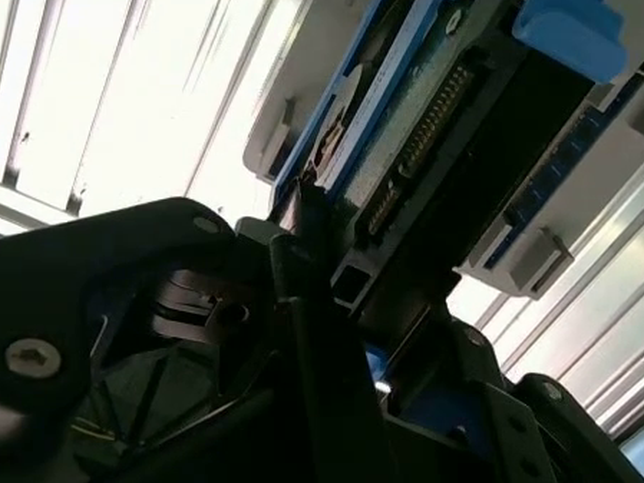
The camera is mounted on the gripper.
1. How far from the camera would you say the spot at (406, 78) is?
I'd estimate 138 millimeters.
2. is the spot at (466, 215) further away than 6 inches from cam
no
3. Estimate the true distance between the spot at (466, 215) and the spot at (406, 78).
They're about 43 millimeters apart.
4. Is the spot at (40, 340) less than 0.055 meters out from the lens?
no
